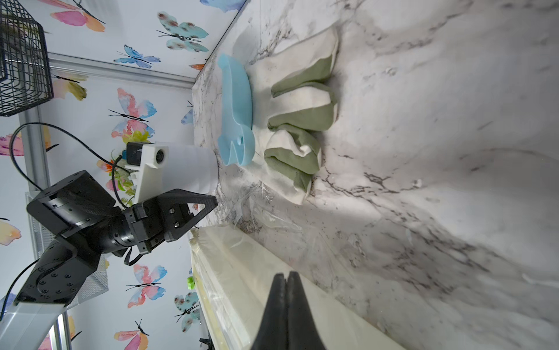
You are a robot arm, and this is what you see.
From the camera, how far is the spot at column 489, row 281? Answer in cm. 8.6 centimetres
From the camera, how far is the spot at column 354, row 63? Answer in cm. 13.5 centimetres
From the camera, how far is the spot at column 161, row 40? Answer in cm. 45.3 centimetres
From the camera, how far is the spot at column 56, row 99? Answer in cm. 54.9 centimetres
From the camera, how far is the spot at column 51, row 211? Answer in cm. 24.4 centimetres
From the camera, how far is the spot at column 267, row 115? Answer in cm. 21.8 centimetres
